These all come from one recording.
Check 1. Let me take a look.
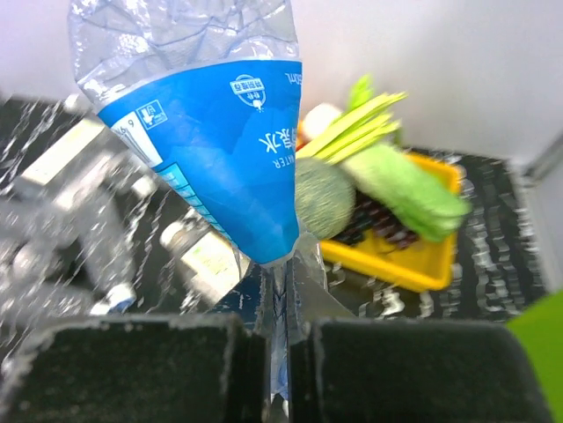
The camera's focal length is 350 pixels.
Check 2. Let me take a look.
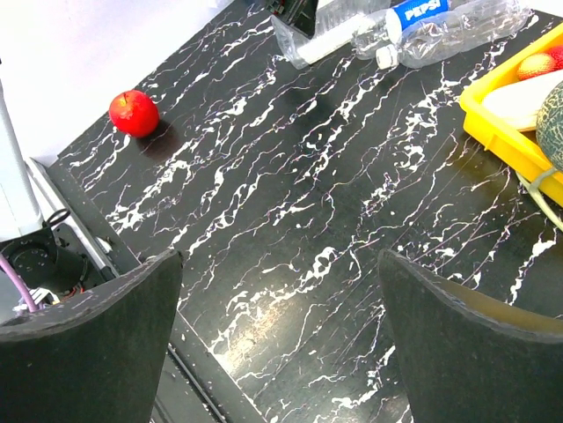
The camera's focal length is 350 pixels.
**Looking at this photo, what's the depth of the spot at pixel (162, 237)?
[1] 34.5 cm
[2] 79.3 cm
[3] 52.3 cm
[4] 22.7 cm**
[3] 52.3 cm

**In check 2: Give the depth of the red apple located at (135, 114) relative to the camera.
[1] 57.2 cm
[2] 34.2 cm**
[1] 57.2 cm

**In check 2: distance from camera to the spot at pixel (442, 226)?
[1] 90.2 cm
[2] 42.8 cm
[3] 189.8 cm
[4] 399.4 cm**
[2] 42.8 cm

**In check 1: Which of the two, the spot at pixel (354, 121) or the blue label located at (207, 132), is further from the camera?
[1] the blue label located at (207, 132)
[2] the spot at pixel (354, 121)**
[2] the spot at pixel (354, 121)

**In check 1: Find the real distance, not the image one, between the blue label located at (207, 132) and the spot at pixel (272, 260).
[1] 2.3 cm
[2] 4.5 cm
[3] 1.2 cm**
[2] 4.5 cm

